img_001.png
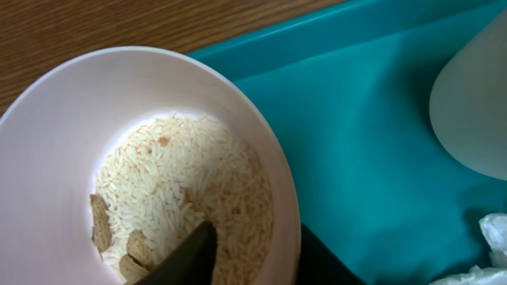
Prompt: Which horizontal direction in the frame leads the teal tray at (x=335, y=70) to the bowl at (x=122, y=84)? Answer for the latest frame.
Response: left

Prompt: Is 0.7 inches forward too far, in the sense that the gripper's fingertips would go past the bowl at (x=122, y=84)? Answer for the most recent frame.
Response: no

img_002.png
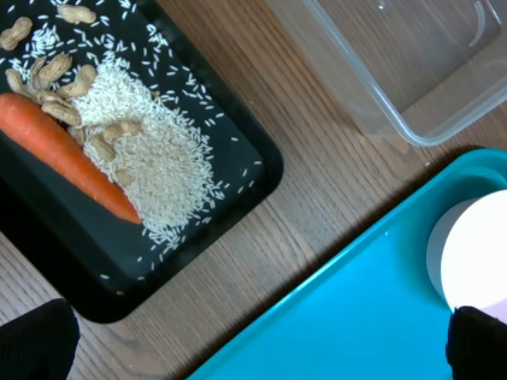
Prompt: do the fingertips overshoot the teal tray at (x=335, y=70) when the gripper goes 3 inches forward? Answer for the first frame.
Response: yes

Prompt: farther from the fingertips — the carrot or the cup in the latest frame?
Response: the cup

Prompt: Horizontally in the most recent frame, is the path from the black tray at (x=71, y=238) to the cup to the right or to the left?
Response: right

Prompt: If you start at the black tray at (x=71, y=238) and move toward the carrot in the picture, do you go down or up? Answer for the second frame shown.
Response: up

